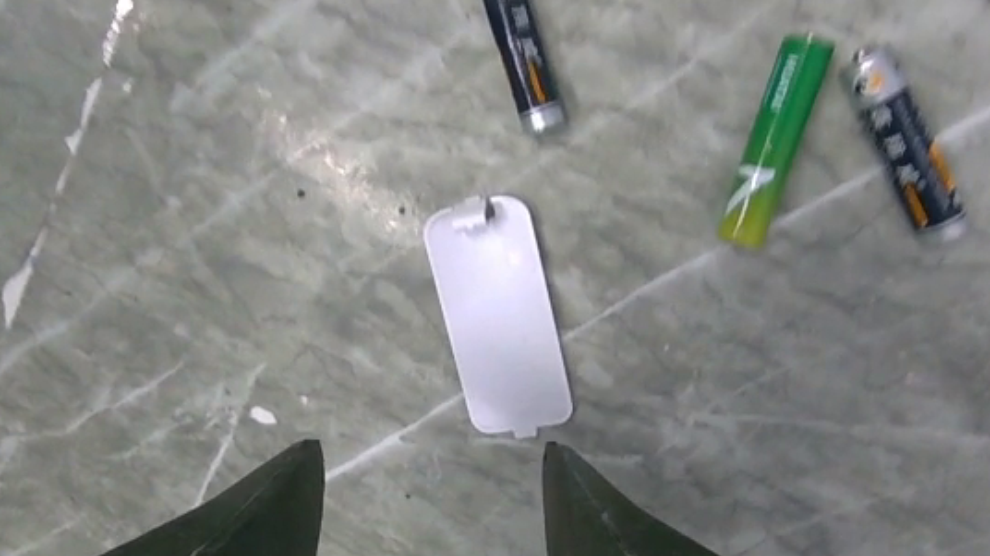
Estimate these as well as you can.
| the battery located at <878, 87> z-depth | 14 centimetres. |
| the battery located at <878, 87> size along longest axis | 4 centimetres. |
